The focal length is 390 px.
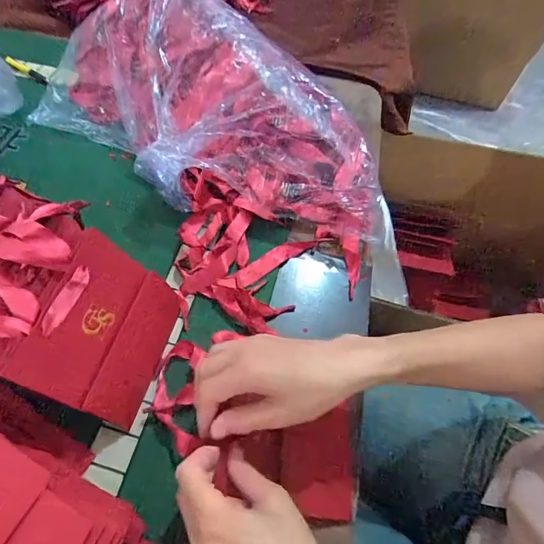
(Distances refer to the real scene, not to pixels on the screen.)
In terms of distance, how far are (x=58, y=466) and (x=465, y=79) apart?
154.1 centimetres

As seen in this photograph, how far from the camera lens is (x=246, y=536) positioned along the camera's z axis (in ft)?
0.886

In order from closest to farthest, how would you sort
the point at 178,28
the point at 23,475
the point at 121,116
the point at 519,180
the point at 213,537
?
1. the point at 213,537
2. the point at 23,475
3. the point at 178,28
4. the point at 121,116
5. the point at 519,180

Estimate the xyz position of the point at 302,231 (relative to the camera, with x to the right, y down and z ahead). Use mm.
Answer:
(37, -54, 505)

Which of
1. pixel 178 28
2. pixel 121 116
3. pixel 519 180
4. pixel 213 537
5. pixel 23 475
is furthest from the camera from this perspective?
pixel 519 180

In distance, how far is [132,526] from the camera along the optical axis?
334 mm

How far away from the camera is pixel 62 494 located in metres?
0.324

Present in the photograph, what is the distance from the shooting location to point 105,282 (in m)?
0.357

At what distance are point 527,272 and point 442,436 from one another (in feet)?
1.607

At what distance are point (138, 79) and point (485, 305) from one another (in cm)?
80.1

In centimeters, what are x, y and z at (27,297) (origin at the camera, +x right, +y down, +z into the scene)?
(-19.8, 2.0, 30.6)

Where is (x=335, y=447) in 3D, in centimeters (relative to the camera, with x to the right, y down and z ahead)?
(7.5, 20.9, 49.9)

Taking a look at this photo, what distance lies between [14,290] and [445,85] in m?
1.477

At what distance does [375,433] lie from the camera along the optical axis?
19.66 inches

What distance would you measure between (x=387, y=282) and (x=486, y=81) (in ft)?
3.308

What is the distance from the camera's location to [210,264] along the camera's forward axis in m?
0.460

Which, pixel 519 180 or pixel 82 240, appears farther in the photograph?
pixel 519 180

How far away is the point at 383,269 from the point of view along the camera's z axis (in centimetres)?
79.4

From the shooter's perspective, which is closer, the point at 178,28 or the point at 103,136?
the point at 178,28

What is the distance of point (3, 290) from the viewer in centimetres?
30.3

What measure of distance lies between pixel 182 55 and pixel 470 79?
122.9cm

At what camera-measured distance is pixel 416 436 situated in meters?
0.491

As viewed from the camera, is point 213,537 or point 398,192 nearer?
point 213,537
